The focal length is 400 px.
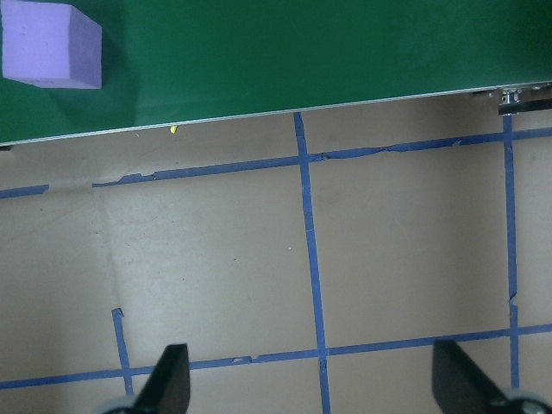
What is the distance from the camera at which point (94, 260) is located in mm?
483

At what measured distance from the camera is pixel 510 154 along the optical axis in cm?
46.7

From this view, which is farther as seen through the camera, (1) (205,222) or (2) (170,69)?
(1) (205,222)

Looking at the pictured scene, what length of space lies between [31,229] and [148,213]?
14.3 centimetres

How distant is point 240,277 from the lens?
0.485 m

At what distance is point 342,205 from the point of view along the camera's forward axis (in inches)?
18.68

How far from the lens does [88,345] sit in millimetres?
497

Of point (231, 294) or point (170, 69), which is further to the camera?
point (231, 294)

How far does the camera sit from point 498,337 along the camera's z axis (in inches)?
19.52

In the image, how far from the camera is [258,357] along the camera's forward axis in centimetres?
49.9

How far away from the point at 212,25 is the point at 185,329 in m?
0.349

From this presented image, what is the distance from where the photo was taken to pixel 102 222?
18.77 inches

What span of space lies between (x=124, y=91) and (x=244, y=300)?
0.271 metres

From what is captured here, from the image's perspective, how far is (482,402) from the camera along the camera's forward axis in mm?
109

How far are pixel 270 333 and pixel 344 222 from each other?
16.6cm

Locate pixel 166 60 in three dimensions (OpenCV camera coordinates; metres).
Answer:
(-0.109, -0.140, 0.382)

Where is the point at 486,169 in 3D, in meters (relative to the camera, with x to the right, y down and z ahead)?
(0.244, -0.044, 0.469)

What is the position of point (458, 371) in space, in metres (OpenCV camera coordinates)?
(0.056, 0.051, 0.124)

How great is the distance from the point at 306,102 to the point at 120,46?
7.32 inches

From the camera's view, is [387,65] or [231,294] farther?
[231,294]
